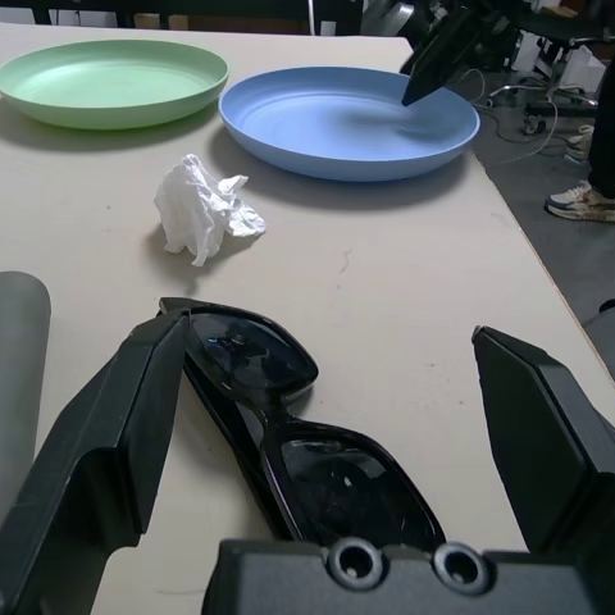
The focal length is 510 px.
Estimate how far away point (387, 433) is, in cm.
19.5
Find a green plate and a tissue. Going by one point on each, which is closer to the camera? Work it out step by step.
Green plate: at (96, 83), depth ≈ 46.3 cm
Tissue: at (201, 208), depth ≈ 25.1 cm
Compare the depths: 25.1 < 46.3
Closer: tissue
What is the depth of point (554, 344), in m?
0.236
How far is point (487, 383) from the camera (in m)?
0.117
